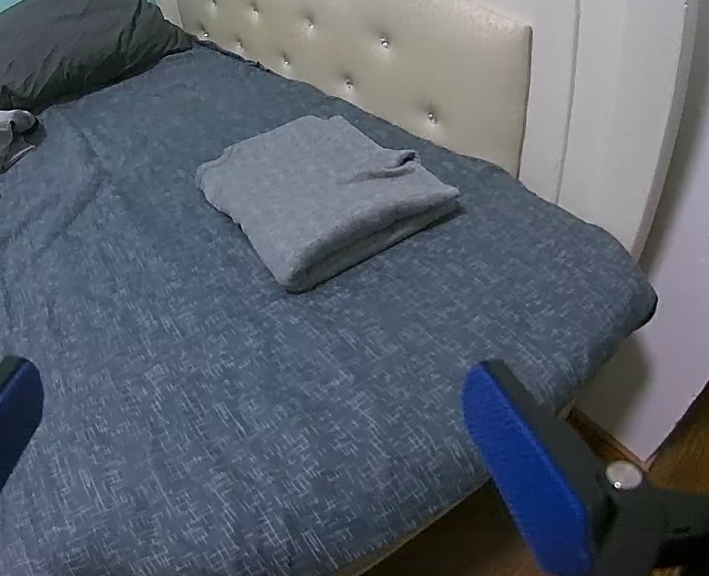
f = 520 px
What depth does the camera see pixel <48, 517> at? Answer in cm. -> Depth: 34 cm.
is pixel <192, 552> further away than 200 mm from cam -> yes
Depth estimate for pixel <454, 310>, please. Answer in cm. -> 50 cm or so.
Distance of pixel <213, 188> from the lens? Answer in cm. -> The depth is 67 cm.
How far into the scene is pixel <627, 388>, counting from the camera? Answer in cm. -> Its depth is about 77 cm.
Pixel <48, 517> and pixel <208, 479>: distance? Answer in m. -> Roughly 0.14 m.
